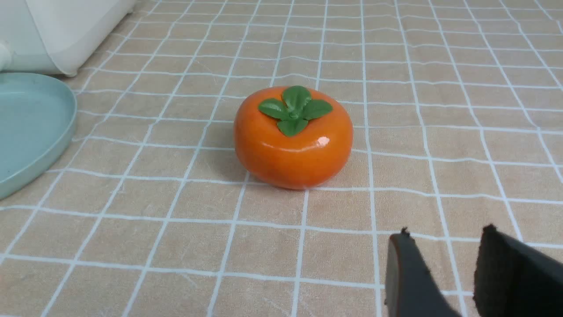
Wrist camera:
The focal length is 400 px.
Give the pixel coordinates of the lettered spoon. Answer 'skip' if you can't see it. skip
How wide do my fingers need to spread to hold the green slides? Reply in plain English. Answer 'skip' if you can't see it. skip
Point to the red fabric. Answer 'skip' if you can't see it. skip
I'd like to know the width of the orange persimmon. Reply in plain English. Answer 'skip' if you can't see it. I'd say 8 centimeters.
